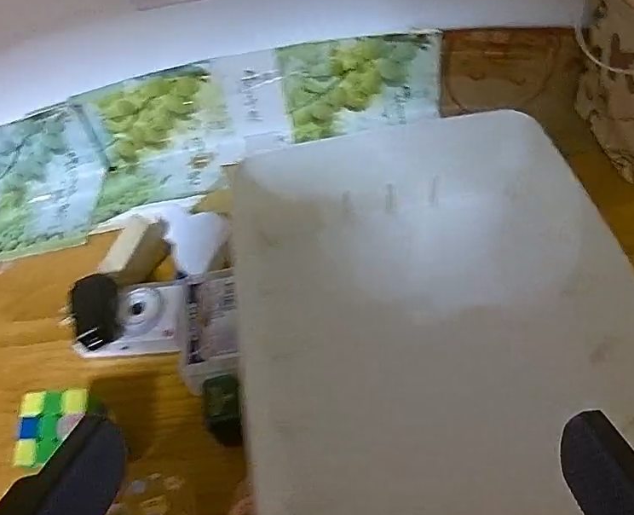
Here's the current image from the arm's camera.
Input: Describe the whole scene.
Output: A large whitish, tray-like object takes up much of a wooden surface. To its left are a puzzle cube, a white camera, a clear plastic box and other small items. Sheets with pictures of green foliage line the back, near a pale wall.
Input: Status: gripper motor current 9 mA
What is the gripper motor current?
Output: 9 mA
Input: Estimate the distance from the camera to the white tray seen at (466, 303).
Output: 377 millimetres or so.
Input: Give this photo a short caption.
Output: Cluttered wooden table seen from a gripper
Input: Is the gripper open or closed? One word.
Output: Open
